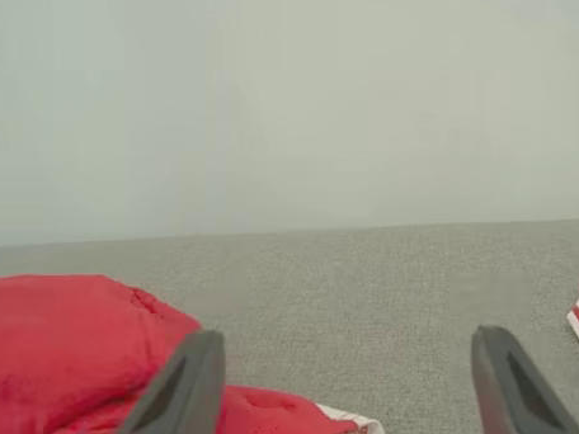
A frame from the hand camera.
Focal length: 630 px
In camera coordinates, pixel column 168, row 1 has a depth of 58.9 cm.
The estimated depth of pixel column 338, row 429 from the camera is 23.1 cm.
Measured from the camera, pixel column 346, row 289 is 37.0 cm away.
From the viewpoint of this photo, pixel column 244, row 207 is 64.8 cm away.
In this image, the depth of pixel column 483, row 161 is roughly 58.0 cm.
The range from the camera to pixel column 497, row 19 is 53.7 cm.
